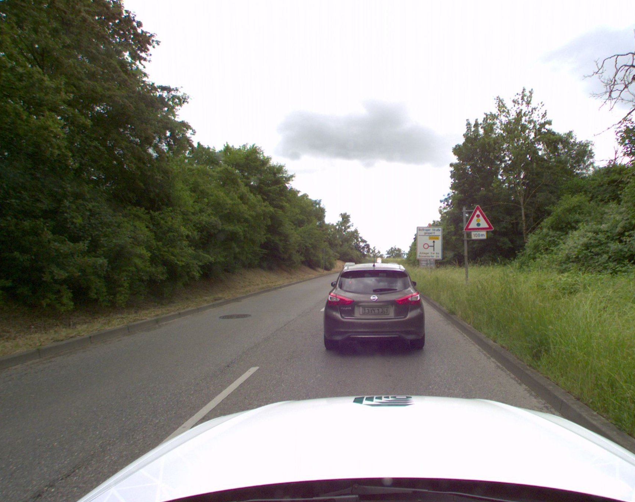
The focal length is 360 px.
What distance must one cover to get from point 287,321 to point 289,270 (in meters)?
22.9

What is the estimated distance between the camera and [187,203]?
45.8ft

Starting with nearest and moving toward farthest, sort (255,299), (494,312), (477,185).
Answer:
(494,312)
(255,299)
(477,185)

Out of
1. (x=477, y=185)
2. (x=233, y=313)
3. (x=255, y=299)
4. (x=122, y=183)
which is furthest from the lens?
(x=477, y=185)

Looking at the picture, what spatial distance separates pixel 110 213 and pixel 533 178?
28.4 meters

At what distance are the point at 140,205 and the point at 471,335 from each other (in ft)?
42.8

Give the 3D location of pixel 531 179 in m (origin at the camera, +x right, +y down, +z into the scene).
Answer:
(17.42, -5.75, 26.76)

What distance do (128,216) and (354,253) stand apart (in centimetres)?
6089

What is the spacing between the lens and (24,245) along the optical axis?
29.1 feet

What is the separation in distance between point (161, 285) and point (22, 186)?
4.36 metres

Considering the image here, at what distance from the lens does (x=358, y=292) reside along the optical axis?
5922 mm

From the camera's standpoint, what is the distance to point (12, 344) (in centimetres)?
690

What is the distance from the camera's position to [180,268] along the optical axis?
13.1 metres

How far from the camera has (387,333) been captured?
223 inches

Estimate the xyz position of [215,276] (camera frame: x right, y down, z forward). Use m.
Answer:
(-4.79, 1.28, 18.74)

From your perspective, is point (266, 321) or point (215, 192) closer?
point (266, 321)

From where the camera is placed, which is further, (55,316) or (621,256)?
(621,256)

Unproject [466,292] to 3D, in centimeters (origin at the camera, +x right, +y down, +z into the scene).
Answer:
(378, 102, 850)

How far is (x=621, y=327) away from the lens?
3265mm

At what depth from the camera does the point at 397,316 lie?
5718 mm

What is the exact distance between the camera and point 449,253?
38334 millimetres

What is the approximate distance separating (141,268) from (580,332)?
35.2 ft

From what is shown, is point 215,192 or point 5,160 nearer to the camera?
point 5,160
